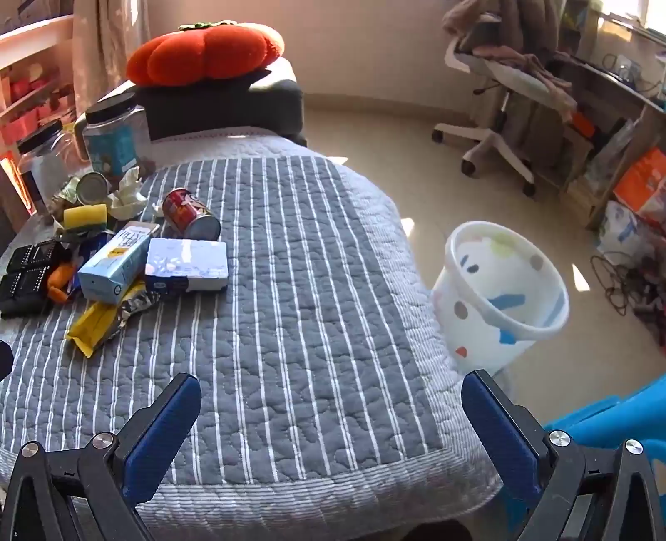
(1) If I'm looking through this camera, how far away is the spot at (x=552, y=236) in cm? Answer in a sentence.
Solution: The estimated depth of the spot at (x=552, y=236) from the camera is 97.9 centimetres.
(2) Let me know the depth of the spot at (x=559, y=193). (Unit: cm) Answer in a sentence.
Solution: From the look of it, the spot at (x=559, y=193) is 117.3 centimetres from the camera.
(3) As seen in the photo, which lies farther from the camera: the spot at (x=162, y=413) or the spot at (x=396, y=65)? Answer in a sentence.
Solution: Of the two, the spot at (x=162, y=413) and the spot at (x=396, y=65), the farther is the spot at (x=396, y=65).
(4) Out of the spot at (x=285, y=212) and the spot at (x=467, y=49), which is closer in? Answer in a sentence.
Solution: Between the spot at (x=285, y=212) and the spot at (x=467, y=49), the one closer to the camera is the spot at (x=285, y=212).
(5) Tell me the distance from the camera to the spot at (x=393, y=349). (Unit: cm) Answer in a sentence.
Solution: The spot at (x=393, y=349) lies at roughly 27.8 centimetres from the camera.
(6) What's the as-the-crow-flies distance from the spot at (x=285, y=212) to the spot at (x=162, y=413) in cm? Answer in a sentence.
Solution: The real-world distance between the spot at (x=285, y=212) and the spot at (x=162, y=413) is approximately 36.0 centimetres.
